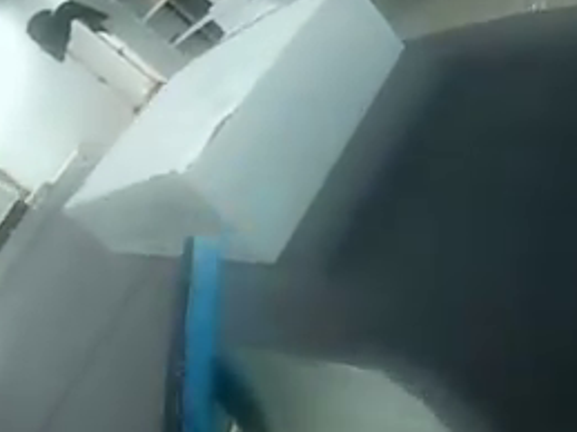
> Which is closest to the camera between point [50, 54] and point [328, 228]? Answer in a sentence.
Comparing how far point [50, 54] and point [328, 228] are from the camera, the nearer is point [328, 228].
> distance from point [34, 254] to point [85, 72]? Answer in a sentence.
In the real scene, point [34, 254] and point [85, 72] are separated by 3.804 m, point to point.
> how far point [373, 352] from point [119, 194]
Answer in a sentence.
The direct distance between point [373, 352] and point [119, 194] works out to 0.289 m.
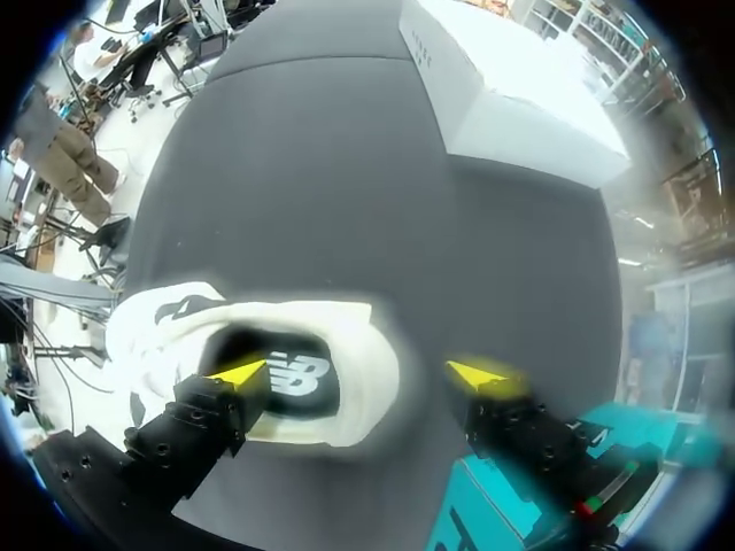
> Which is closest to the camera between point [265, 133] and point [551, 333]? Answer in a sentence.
Comparing how far point [265, 133] and point [551, 333] are from the camera, the nearer is point [551, 333].
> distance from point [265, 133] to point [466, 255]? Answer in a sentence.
In the real scene, point [265, 133] and point [466, 255] are separated by 0.254 m, point to point.
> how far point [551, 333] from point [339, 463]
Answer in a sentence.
The direct distance between point [551, 333] and point [339, 463] works out to 0.251 m.
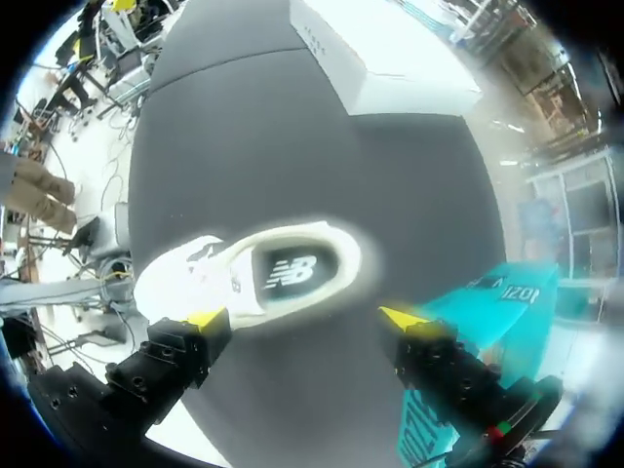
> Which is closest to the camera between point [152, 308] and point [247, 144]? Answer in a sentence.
Comparing how far point [152, 308] and point [247, 144] are from the camera, the nearer is point [152, 308].
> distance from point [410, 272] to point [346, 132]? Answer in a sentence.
In the real scene, point [410, 272] and point [346, 132] are separated by 0.231 m, point to point.
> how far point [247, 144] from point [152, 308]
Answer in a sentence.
The direct distance between point [247, 144] and point [152, 308] works out to 0.255 m.
